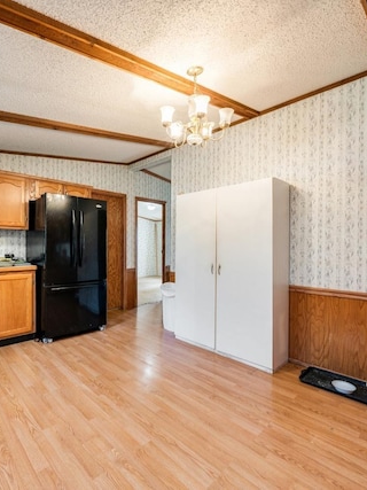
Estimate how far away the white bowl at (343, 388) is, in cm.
228.9
